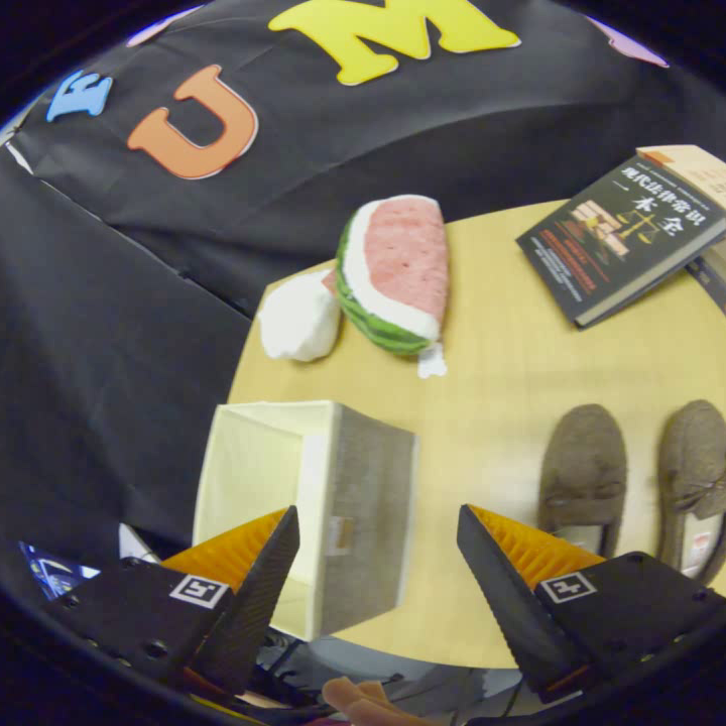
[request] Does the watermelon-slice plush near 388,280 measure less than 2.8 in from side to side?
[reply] no
